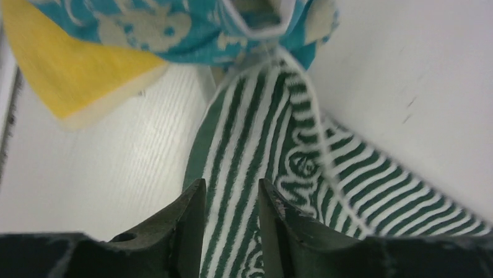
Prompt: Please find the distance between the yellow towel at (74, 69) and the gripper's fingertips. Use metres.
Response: 0.171 meters

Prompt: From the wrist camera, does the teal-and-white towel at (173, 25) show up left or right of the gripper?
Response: left

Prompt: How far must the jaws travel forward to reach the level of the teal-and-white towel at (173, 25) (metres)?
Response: 0.102 meters

